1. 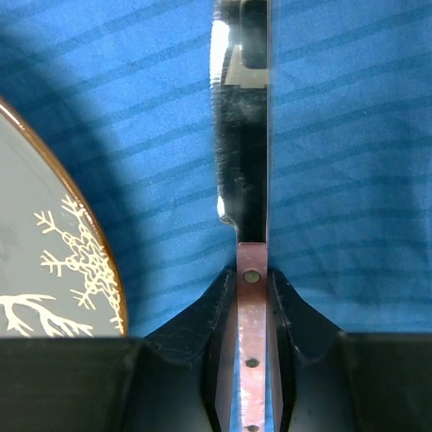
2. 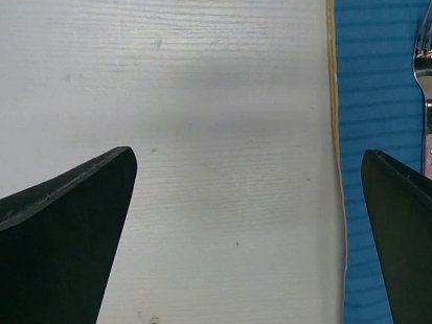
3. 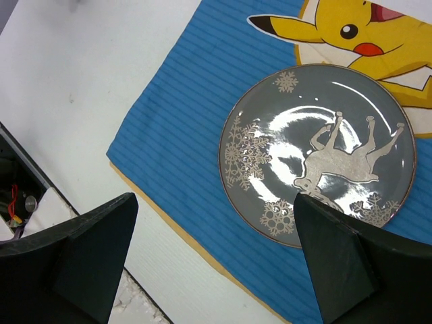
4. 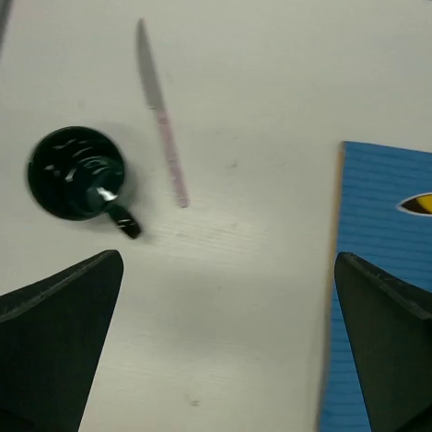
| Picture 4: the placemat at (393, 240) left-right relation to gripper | Right. |
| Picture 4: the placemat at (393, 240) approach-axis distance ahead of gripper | 18 centimetres. |
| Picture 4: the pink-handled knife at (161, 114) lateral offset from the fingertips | Left by 9 centimetres. |
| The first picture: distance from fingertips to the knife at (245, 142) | 6 centimetres. |
